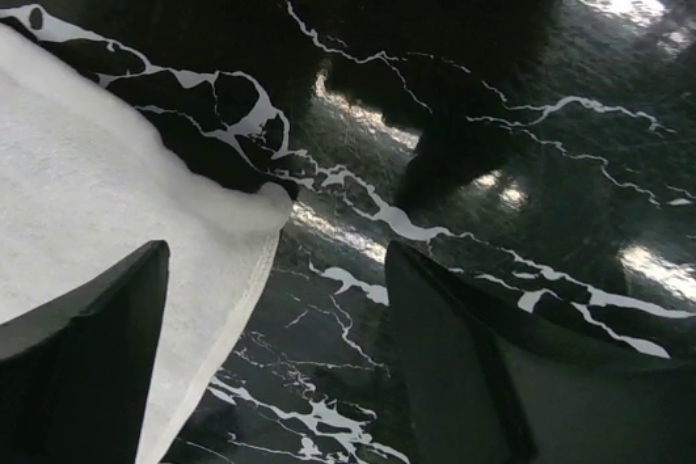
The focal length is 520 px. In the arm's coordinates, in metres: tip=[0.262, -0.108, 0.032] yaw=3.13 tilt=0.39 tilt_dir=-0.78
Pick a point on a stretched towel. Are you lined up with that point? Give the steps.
Stretched towel: pixel (9, 178)
Where the gripper would land: (291, 218)
Offset right in the picture ≈ -0.109 m
Offset up in the picture ≈ -0.004 m
Picture right, in the arm's axes = (cos(yaw), sin(yaw)) = (cos(3.13), sin(3.13)) = (-1.000, 0.012)
Picture up, in the arm's axes = (-sin(yaw), cos(yaw)) = (-0.012, -1.000)
Move = offset right × picture right + offset up × picture up = -0.109 × (-1.000, 0.012) + (-0.004) × (-0.012, -1.000) = (0.109, 0.003) m
Goal = tip + move = (0.262, -0.108) + (0.109, 0.003) = (0.371, -0.105) m
Distance to move = √(0.109² + 0.003²) = 0.109 m
Lined up (within 0.02 m)? 0.109 ≥ 0.02, so no
